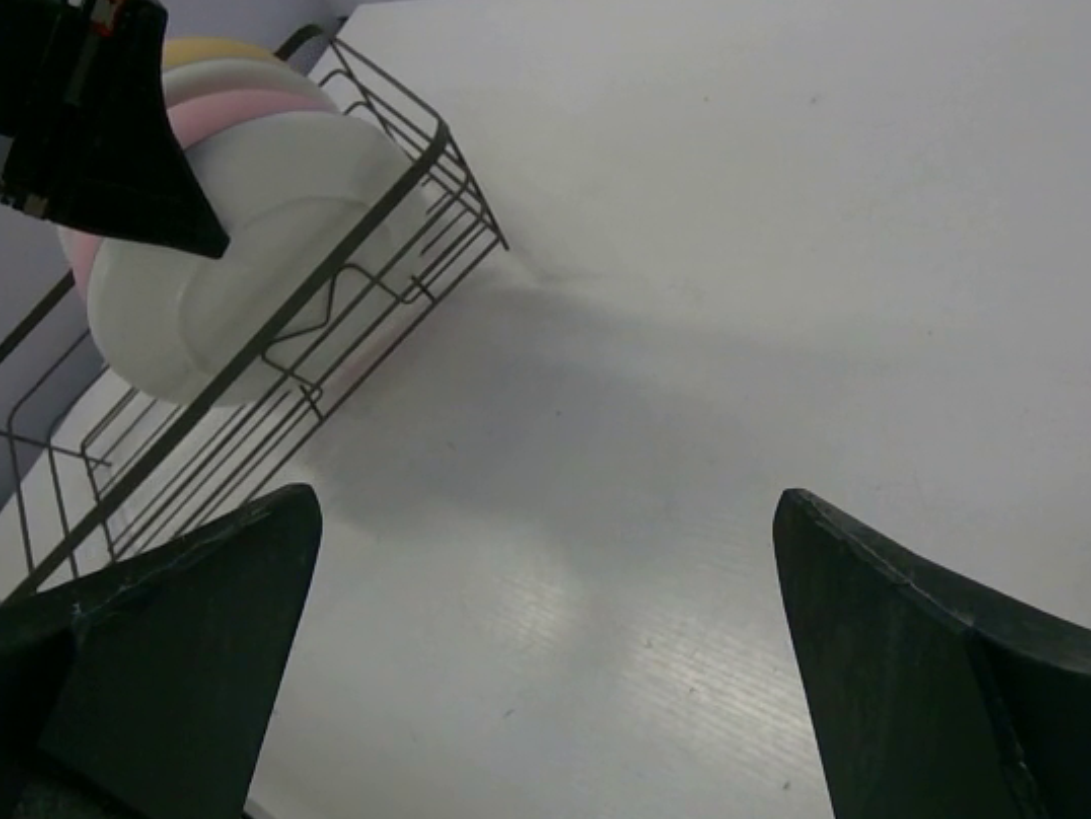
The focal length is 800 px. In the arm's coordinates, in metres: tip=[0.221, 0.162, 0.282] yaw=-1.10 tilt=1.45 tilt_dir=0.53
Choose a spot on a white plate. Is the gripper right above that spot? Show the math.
White plate: pixel (293, 177)
Spot straight below the gripper: (812, 737)
Offset right in the image ≈ -0.187 m
Offset up in the image ≈ 0.249 m
Image right, in the arm's axes = (cos(yaw), sin(yaw)) = (cos(-1.10), sin(-1.10)) = (0.454, -0.891)
Image up, in the arm's axes = (-sin(yaw), cos(yaw)) = (0.891, 0.454)
Move = offset right × image right + offset up × image up = -0.187 × (0.454, -0.891) + 0.249 × (0.891, 0.454) = (0.137, 0.280) m
New position = tip + move = (0.221, 0.162) + (0.137, 0.280) = (0.358, 0.442) m
Length of the move = √(0.137² + 0.280²) = 0.312 m
Lined up (within 0.02 m)? 0.312 ≥ 0.02, so no
